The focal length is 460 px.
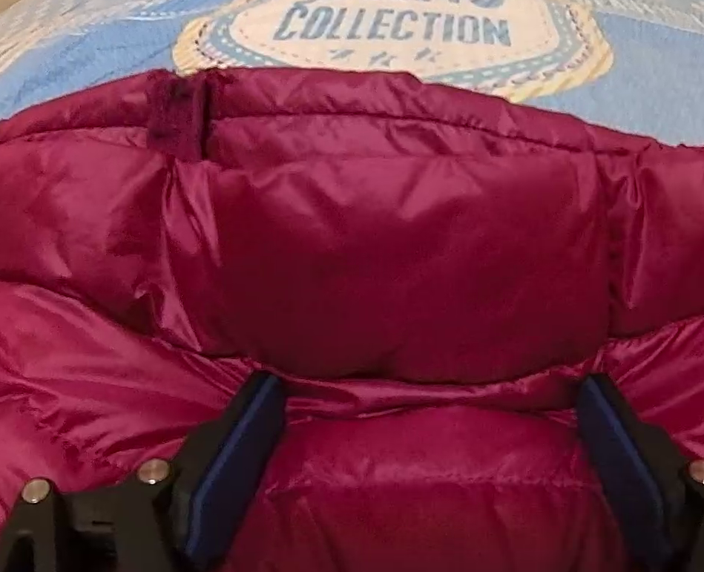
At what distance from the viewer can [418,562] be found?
9.1 centimetres

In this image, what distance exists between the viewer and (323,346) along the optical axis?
0.118 m

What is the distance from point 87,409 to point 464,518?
0.101 meters

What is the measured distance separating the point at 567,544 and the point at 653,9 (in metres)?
0.515

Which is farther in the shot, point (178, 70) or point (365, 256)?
point (178, 70)

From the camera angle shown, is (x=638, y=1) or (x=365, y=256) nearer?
(x=365, y=256)

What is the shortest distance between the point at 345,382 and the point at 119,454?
2.59 inches

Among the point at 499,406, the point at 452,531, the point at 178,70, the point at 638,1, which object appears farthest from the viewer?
the point at 638,1

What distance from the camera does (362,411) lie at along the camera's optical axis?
4.74 inches

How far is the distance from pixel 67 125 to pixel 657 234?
19.0cm

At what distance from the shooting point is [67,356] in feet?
0.368

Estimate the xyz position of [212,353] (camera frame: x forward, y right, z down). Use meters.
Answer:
(0.124, -0.040, 0.019)

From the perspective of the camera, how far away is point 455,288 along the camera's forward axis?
0.107 m

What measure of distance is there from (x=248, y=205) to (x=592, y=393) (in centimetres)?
9.5

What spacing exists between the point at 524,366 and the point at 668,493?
5.7 centimetres

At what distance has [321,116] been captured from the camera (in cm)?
11.6

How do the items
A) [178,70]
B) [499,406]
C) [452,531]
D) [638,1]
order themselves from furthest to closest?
[638,1], [178,70], [499,406], [452,531]

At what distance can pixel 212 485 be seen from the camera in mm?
78

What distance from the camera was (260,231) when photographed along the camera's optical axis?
10.9cm

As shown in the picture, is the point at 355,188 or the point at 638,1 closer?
the point at 355,188

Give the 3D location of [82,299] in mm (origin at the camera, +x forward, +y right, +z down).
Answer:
(121, -83, 5)

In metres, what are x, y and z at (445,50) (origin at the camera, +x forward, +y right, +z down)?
(0.267, 0.057, -0.155)

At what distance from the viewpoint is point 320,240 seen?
10.7 cm
